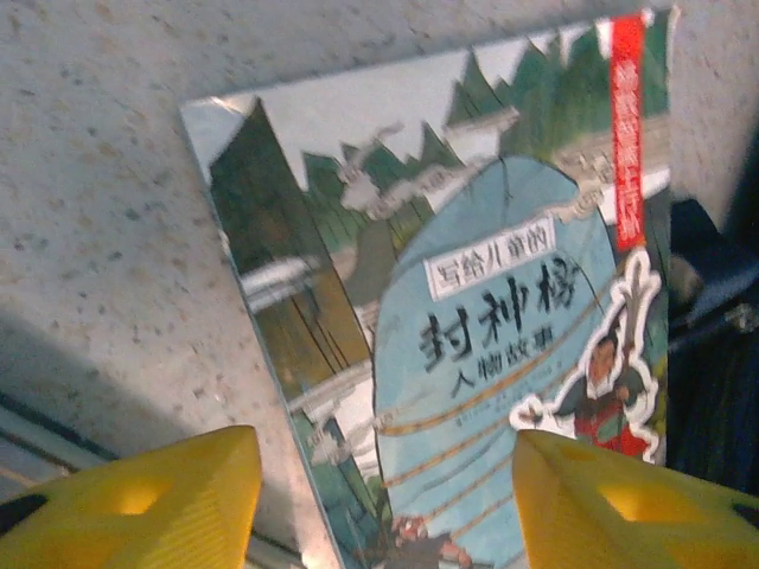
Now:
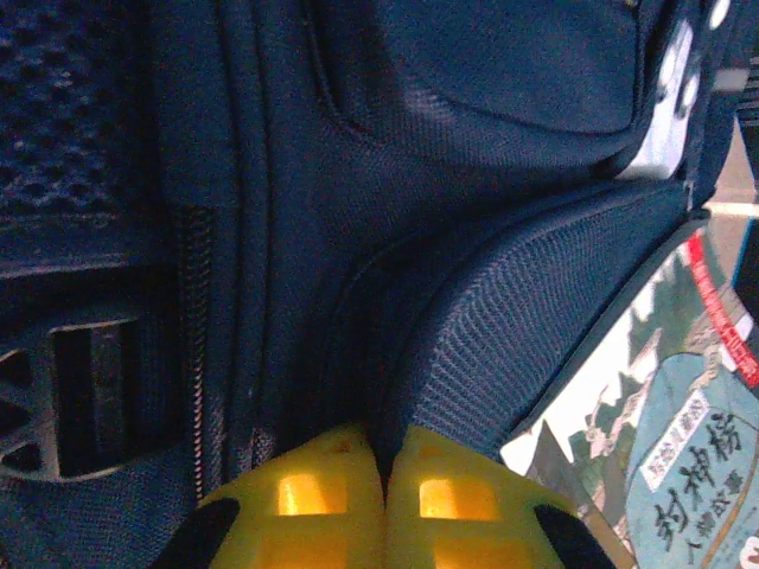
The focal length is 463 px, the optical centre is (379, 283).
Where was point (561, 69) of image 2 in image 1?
out of view
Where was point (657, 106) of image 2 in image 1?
out of view
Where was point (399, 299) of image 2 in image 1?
out of view
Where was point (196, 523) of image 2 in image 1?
on the gripper
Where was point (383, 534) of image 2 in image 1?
on the gripper
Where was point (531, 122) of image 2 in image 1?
out of view
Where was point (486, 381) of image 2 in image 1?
out of view
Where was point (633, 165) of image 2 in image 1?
out of view
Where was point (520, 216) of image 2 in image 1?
out of view
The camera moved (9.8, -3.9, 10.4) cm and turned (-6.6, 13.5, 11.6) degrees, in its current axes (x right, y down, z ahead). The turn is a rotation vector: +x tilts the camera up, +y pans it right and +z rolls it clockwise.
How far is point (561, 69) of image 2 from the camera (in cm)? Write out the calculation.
Same point in image 1: out of view, so can't triangulate
Depth by eye ≈ 11.9 cm
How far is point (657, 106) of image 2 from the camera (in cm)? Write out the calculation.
Same point in image 1: out of view, so can't triangulate
Depth by eye ≈ 16.4 cm
